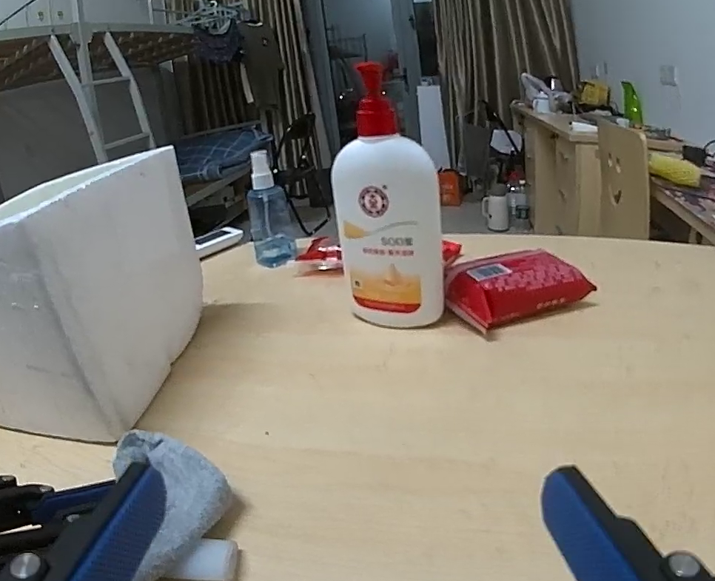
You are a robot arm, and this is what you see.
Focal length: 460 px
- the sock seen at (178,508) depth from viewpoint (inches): 7.3
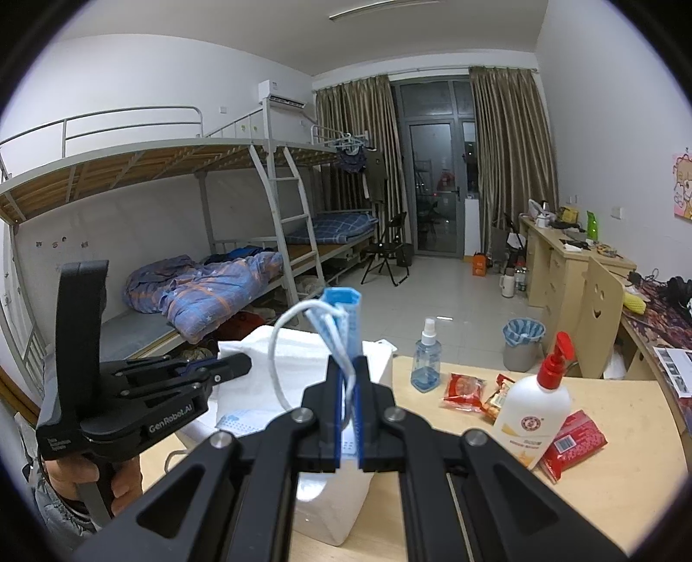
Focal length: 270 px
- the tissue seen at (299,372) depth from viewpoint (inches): 9.1
